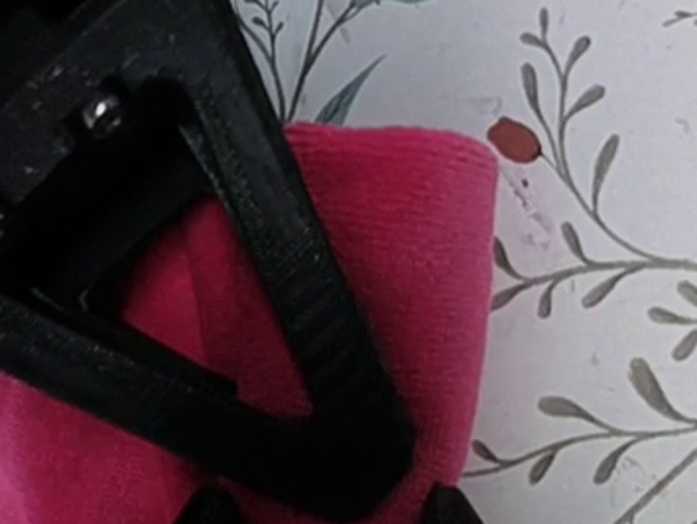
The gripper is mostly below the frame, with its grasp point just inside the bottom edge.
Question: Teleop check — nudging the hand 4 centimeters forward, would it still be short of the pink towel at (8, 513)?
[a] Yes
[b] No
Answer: b

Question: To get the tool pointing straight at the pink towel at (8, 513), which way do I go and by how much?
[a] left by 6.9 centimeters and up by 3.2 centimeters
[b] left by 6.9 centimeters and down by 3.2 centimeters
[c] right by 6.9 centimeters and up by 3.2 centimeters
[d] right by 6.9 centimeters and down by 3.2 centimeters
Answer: b

